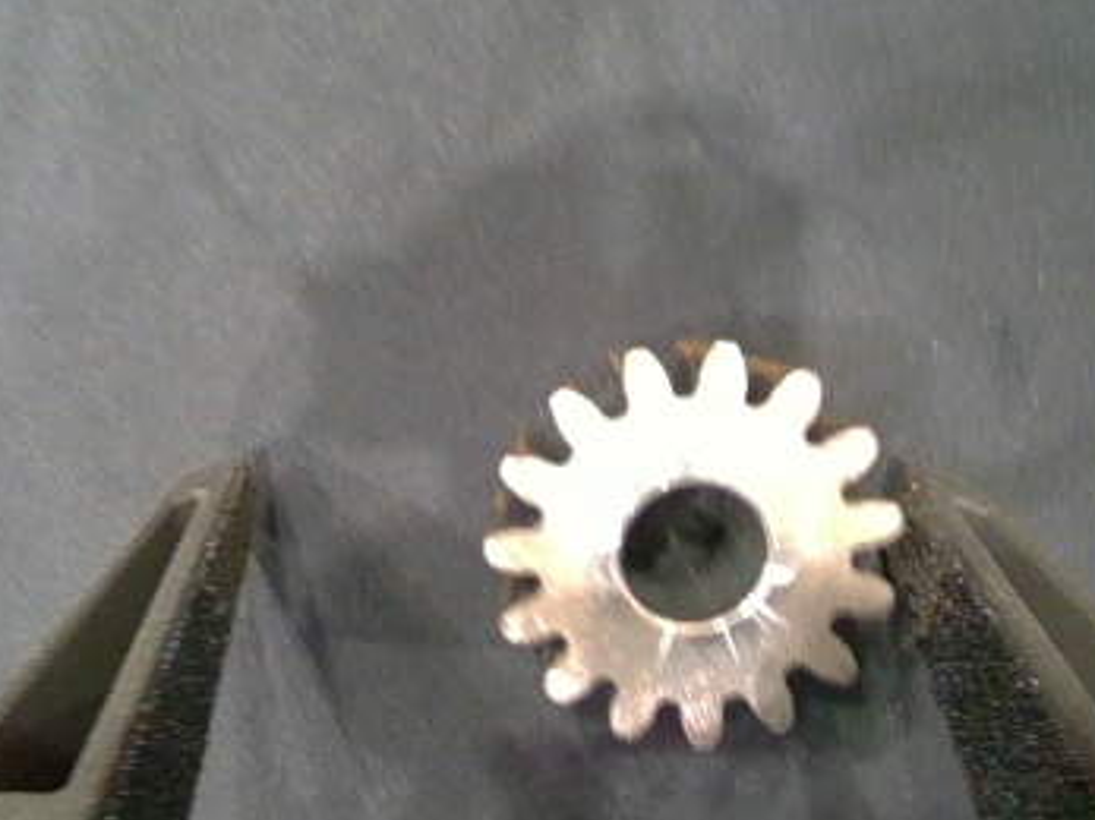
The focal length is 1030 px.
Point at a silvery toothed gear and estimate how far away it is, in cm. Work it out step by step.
Position in the image: (683, 559)
Edges: (674, 704), (717, 341)
Size in the image = √((717 − 674)² + (704 − 341)²) = 366 px
Real size ≈ 4.0 cm
Depth = focal length × real size ÷ size in the image = 1030 × 4.0 ÷ 366 = 11.3 cm
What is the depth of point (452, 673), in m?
0.135
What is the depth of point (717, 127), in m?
0.120
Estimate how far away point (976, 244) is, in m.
0.121
